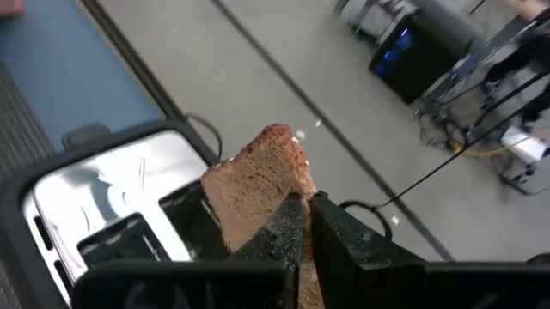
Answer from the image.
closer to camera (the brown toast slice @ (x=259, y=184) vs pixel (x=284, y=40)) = The brown toast slice @ (x=259, y=184)
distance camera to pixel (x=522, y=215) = 1.94 m
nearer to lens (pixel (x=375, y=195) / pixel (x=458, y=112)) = Pixel (x=375, y=195)
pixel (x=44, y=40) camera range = 0.41 m
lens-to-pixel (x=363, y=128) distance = 1.85 m
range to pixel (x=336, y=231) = 0.07 m
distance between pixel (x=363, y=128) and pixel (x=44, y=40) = 1.72 m
